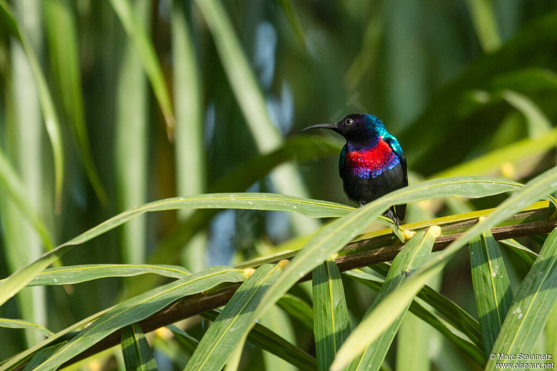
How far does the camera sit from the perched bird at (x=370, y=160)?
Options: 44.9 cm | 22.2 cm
44.9 cm
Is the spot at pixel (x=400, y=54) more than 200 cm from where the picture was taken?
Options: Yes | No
No
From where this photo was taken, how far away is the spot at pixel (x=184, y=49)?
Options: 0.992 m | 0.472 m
0.472 m
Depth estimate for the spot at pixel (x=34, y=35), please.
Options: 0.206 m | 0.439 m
0.439 m
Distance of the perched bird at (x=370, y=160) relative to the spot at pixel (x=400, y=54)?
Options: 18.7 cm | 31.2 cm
18.7 cm
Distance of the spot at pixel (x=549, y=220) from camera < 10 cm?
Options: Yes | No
No
